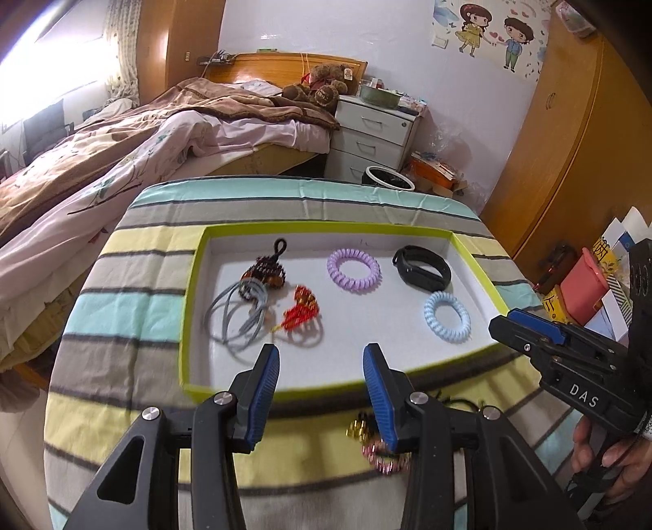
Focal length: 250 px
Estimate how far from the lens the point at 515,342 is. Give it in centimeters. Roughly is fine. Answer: Around 13 cm.
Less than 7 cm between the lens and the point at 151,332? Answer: No.
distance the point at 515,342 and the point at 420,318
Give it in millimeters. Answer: Around 95 mm.
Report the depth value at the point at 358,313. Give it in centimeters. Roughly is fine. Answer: Around 21 cm.
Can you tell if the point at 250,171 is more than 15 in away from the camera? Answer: Yes.
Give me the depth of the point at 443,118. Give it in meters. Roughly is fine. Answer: Around 1.17 m.
